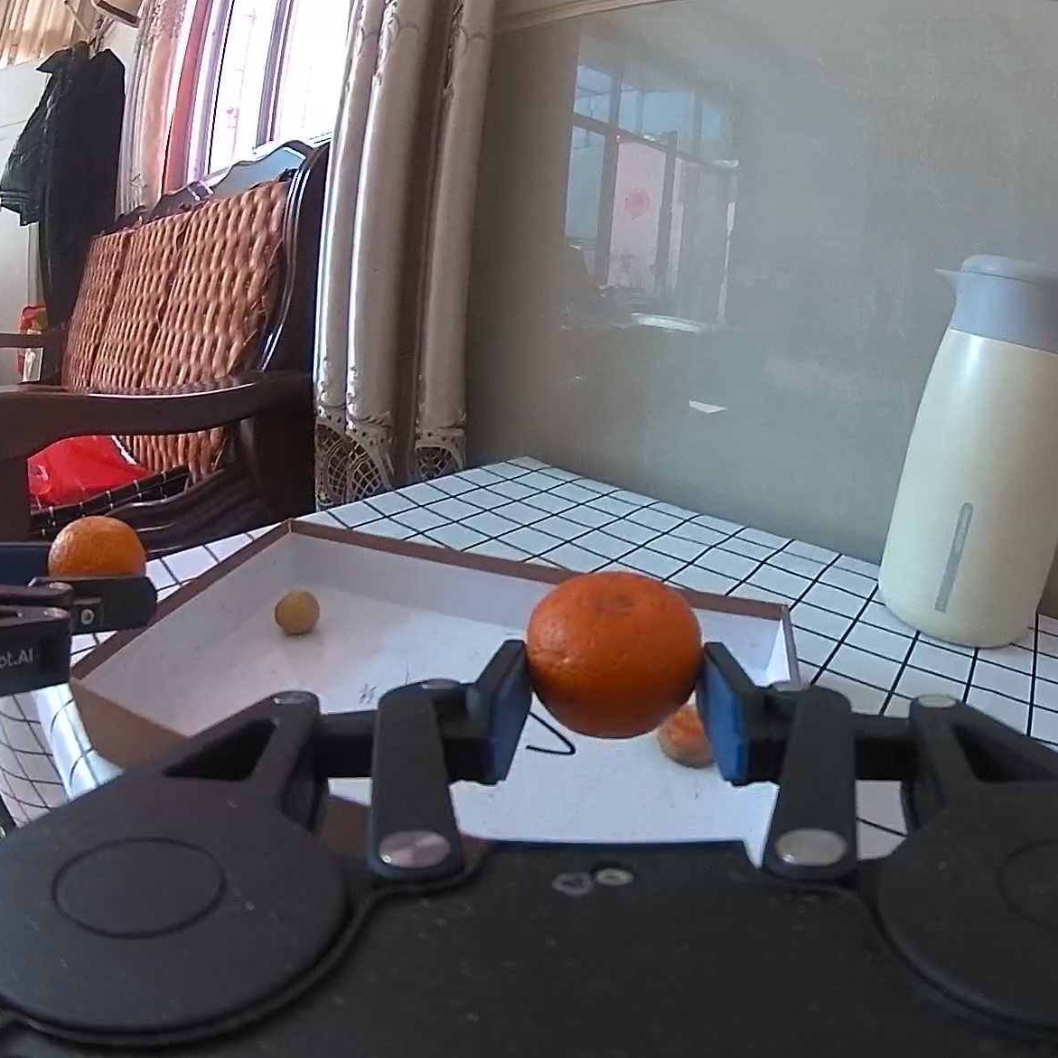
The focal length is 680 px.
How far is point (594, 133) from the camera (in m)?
0.677
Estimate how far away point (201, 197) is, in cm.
113.5
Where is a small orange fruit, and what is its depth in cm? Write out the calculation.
Location: (613, 643)
Edge pixels: (527, 655), (700, 655)
Size in the image = 700 - 527 = 173 px
True size ~ 3.4 cm
Depth = focal length * true size / size in the image = 680 * 3.4 / 173 = 13.4 cm
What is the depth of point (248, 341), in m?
0.829
